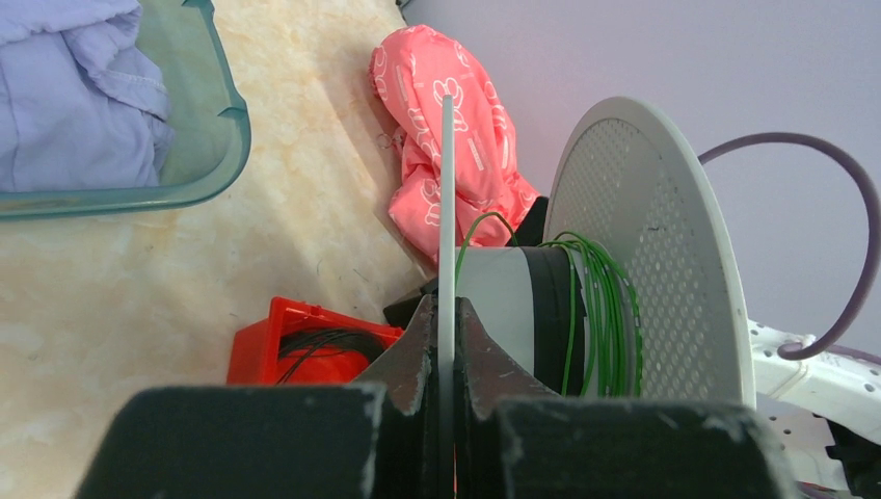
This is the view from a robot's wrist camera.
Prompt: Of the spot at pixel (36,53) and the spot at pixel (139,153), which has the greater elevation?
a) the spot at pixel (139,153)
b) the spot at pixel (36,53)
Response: b

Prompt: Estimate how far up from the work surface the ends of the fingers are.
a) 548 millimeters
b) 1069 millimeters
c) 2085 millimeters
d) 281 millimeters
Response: d

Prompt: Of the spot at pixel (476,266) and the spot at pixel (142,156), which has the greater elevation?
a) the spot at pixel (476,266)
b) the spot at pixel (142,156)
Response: a

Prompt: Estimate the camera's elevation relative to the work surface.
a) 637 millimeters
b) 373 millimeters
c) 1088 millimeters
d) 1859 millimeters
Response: b

